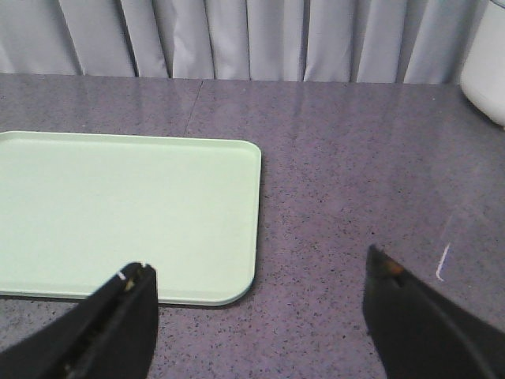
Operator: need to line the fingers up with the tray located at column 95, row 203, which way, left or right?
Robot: left
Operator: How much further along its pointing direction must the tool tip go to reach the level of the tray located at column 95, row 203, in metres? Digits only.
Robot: 0.303
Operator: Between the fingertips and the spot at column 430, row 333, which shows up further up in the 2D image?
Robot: the fingertips
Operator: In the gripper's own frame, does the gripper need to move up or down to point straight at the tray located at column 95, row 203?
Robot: down
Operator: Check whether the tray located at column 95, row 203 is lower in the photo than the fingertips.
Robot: no
